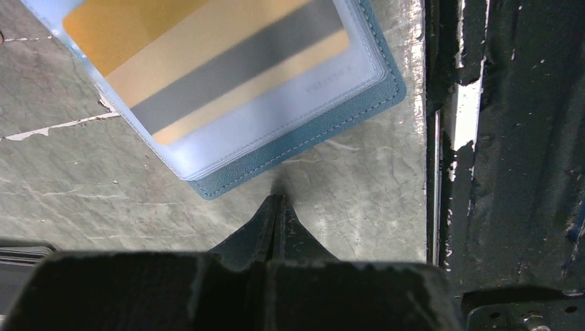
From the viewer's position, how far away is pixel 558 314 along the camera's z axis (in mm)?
175

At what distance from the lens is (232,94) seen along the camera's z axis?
11.5 cm

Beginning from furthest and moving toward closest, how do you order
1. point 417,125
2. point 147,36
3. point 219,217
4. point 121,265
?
1. point 219,217
2. point 417,125
3. point 147,36
4. point 121,265

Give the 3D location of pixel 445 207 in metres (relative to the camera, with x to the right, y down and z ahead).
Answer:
(0.077, 0.020, 0.149)

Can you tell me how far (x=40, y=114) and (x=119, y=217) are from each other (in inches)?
2.45

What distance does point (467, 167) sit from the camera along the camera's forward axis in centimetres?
13.6

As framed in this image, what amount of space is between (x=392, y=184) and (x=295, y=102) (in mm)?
64

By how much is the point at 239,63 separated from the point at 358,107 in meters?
0.05

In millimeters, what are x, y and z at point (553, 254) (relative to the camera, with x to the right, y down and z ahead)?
(141, 47, 158)

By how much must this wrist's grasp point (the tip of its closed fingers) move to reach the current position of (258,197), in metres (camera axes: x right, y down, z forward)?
(-0.011, -0.002, 0.002)

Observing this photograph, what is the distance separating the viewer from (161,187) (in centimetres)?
15.1

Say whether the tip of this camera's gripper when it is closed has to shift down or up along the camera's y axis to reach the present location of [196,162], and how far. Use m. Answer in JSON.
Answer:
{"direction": "up", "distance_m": 0.020}

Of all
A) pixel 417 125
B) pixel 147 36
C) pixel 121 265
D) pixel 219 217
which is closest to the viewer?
pixel 121 265

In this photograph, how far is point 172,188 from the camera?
0.495 feet

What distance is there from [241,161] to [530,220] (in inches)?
5.78

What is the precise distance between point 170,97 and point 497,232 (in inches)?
6.74

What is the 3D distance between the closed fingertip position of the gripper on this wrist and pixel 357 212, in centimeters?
4.1

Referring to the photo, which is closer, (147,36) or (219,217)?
(147,36)

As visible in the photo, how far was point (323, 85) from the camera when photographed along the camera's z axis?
114mm

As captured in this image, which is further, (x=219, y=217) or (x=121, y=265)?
(x=219, y=217)

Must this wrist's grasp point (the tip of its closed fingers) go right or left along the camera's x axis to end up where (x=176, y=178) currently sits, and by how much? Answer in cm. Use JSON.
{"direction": "left", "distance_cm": 5.1}

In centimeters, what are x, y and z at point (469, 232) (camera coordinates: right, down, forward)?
(9.4, 3.4, 15.6)

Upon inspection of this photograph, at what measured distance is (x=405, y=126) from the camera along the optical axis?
12.8 centimetres

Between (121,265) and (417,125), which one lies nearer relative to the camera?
(121,265)

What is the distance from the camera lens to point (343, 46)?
0.348 ft

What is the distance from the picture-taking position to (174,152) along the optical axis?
13.0cm

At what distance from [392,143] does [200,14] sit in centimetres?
9.2
